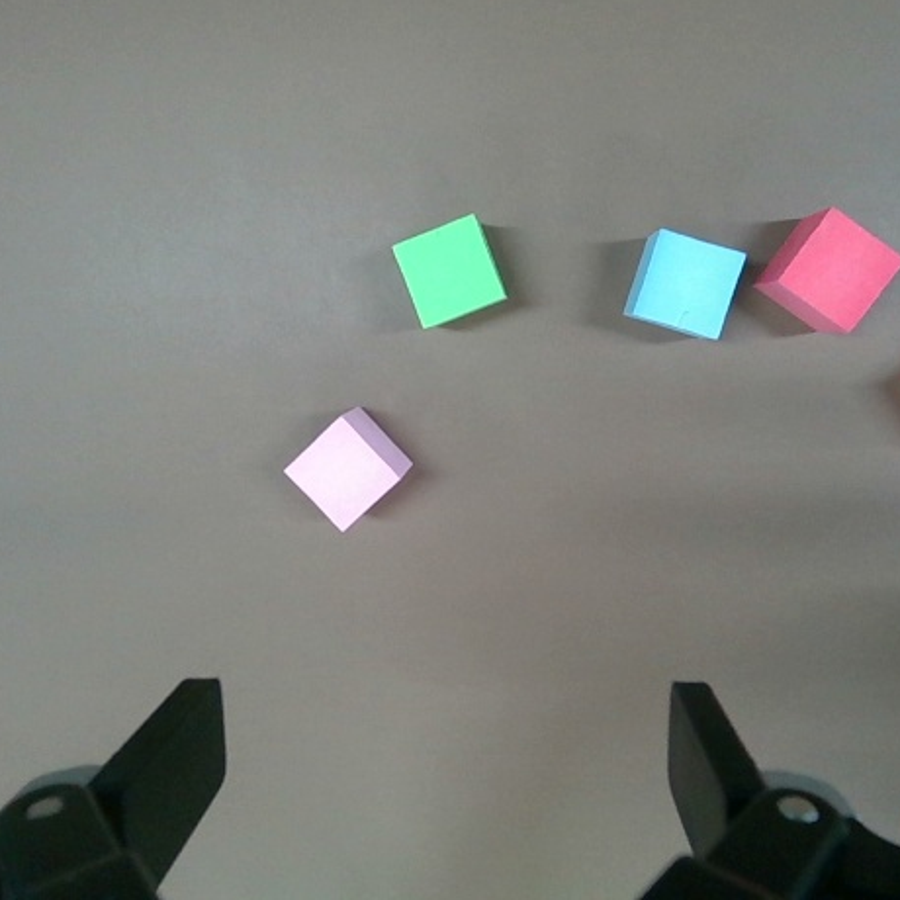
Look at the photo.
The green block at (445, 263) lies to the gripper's left.
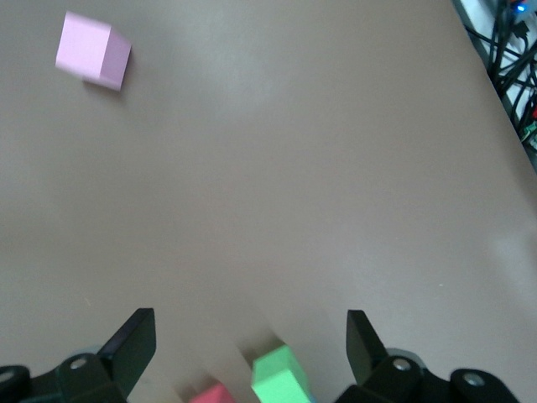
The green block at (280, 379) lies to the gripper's right.
